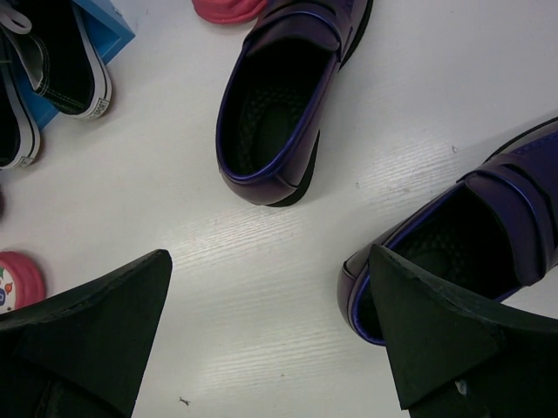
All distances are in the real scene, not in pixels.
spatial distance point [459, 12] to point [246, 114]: 21.8 centimetres
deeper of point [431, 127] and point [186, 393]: Point [186, 393]
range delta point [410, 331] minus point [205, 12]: -24.8 centimetres
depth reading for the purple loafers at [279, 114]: 31.4 centimetres
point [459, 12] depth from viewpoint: 31.4 centimetres
